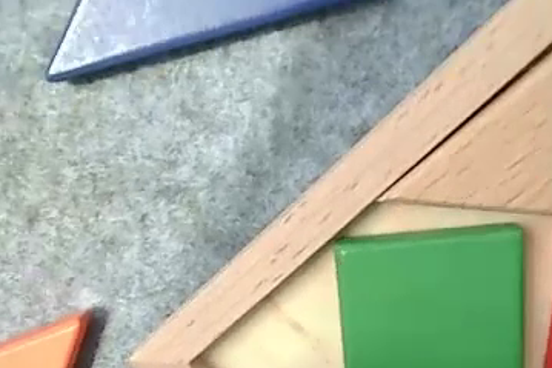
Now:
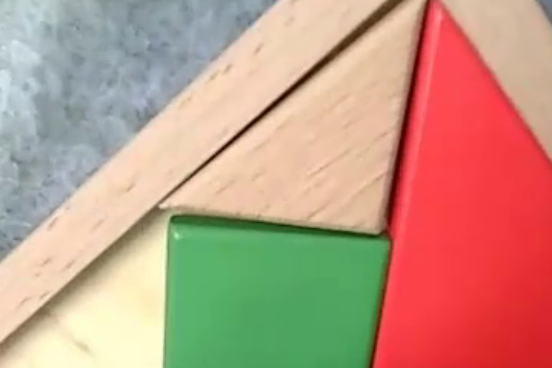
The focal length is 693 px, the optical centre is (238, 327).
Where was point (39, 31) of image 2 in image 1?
[277, 70]
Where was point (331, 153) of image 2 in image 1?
[524, 150]
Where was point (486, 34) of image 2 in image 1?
out of view
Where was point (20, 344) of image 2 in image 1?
[244, 326]
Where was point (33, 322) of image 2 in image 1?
[255, 307]
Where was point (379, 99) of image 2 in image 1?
out of view
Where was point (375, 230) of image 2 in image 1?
out of view
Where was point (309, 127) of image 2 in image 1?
[506, 129]
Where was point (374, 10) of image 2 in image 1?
out of view
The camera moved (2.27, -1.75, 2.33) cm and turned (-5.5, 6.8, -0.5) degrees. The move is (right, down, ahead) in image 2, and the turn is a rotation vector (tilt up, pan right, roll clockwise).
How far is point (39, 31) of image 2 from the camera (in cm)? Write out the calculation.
Match in image 1: (277, 70)
Lens distortion: small
Corrected for the turn = (277, 70) rotated by (5.5, -6.8, 0.5) degrees = (197, -9)
Parallax in x = 197 - 39 = 158 px
Pixels from centre = 197 - 238 = -41 px
Depth = (focal length * move right - pixels from centre * move ahead) / parallax = (693 * 2.27 - (-41) * 2.33) / 158 = (1573.11 - (-95.53)) / 158 = 1668.64 / 158 = 10.6 cm
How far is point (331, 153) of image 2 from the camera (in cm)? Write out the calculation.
Match in image 1: (524, 150)
Lens distortion: small
Corrected for the turn = (524, 150) rotated by (5.5, -6.8, 0.5) degrees = (440, 88)
Parallax in x = 440 - 331 = 109 px
Pixels from centre = 440 - 238 = 202 px
Depth = (focal length * move right - pixels from centre * move ahead) / parallax = (693 * 2.27 - 202 * 2.33) / 109 = (1573.11 - 470.66) / 109 = 1102.45 / 109 = 10.1 cm
